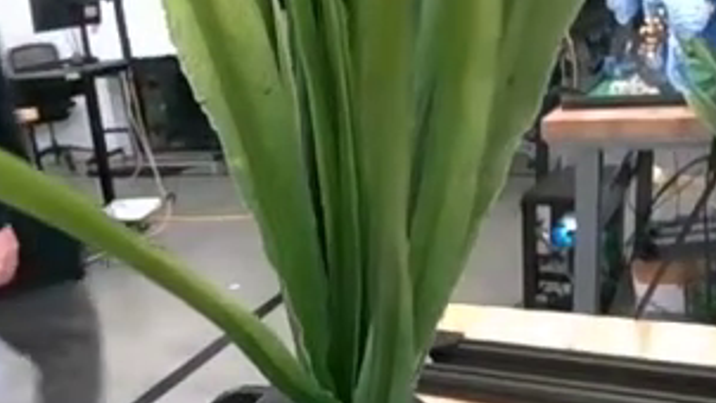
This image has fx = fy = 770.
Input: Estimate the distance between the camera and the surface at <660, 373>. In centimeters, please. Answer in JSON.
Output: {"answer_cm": 59}
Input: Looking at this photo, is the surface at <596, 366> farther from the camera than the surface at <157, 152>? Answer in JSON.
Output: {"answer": false}
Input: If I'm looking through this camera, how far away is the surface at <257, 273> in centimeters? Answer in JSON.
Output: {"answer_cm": 338}
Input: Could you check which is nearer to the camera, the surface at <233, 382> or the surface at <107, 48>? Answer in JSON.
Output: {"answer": "surface at <233, 382>"}
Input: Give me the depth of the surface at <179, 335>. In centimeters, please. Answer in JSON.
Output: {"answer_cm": 285}
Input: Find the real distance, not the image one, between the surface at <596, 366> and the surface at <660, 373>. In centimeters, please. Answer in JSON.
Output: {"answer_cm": 4}
